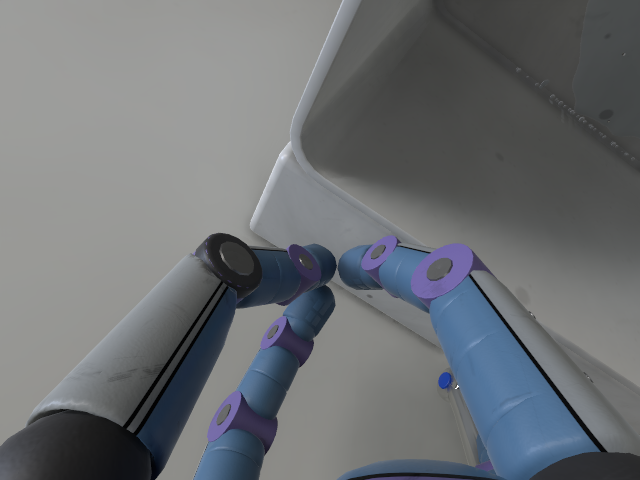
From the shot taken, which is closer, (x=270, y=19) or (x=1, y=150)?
(x=1, y=150)

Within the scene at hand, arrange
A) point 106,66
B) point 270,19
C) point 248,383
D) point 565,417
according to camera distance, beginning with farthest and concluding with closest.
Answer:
point 270,19 → point 106,66 → point 248,383 → point 565,417

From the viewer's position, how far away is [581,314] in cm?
25.6

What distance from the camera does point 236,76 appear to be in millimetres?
395

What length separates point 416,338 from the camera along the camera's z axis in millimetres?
330

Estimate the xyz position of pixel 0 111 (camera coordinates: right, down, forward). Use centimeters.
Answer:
(-27.0, -10.8, 26.6)

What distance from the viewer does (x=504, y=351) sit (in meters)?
0.062

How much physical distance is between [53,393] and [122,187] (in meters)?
0.271

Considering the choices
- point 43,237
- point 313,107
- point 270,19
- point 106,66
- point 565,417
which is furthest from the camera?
point 270,19

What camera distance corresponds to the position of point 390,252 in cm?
12.7

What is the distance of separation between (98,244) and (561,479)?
0.974 ft

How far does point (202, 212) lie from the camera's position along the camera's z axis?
0.978ft

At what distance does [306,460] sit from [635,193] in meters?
0.474

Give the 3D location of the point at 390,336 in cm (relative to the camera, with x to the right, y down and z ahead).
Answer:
(7.1, 9.8, 31.9)

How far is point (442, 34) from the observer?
35.9 cm

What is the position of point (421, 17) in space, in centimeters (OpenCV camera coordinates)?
(11.1, -24.3, 34.4)

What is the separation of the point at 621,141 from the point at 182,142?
0.525m

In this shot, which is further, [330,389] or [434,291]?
[330,389]

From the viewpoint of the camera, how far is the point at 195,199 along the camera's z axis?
30.1 centimetres

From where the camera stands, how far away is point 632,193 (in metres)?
0.379

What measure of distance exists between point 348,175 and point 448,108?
0.155 meters

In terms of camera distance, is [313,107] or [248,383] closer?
[248,383]

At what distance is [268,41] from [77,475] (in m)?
0.519
